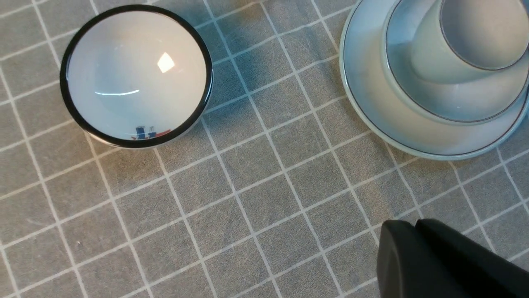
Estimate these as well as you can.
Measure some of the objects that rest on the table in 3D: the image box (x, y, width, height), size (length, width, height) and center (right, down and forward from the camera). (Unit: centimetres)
- white bowl with black rim: [60, 5, 153, 144]; [10.9, 10.8, 5.3]; [-9.7, -5.1, 30.8] cm

